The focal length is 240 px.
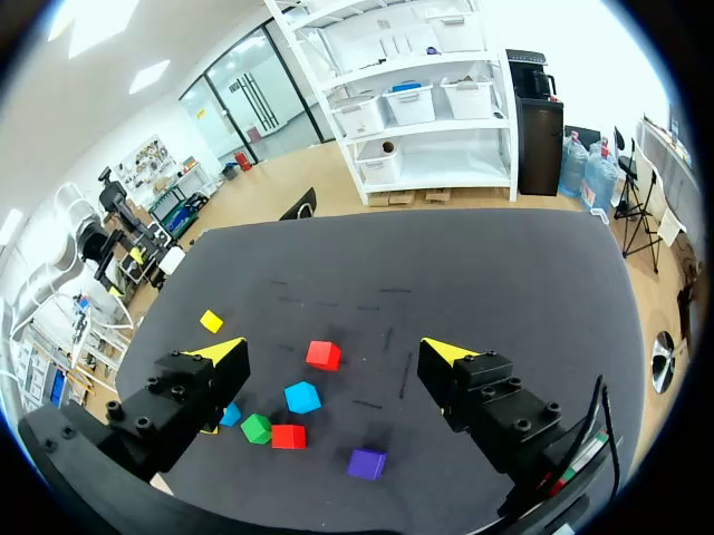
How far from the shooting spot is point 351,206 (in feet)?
6.149

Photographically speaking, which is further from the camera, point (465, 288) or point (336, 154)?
point (336, 154)

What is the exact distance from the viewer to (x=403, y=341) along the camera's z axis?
273 millimetres

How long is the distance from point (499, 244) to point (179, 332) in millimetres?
680

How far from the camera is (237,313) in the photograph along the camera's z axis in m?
0.417

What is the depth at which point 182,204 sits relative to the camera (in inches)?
136.92

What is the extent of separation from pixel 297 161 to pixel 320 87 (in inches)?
84.57

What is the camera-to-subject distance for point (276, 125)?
11.538 ft

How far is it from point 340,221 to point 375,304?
0.224m

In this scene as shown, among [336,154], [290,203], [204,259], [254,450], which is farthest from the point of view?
[336,154]

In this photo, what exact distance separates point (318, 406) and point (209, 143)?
557.0cm

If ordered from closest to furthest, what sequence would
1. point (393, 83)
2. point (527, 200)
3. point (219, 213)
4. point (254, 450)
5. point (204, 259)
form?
1. point (254, 450)
2. point (204, 259)
3. point (527, 200)
4. point (393, 83)
5. point (219, 213)

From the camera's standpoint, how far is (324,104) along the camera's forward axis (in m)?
1.265

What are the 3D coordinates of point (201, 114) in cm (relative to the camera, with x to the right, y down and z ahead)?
(-292.5, -303.8, 358.0)

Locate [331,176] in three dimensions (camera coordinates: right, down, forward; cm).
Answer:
(-10.2, -88.3, 240.8)

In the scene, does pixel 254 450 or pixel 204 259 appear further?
pixel 204 259

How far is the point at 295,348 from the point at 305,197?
0.857 m

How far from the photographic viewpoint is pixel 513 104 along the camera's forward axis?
792mm

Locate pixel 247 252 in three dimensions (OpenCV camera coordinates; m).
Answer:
(-0.233, -0.017, 0.552)

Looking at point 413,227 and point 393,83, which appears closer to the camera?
point 413,227

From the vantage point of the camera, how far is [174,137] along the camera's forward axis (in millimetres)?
3473

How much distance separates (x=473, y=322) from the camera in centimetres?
24.9

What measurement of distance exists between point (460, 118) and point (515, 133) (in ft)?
1.139
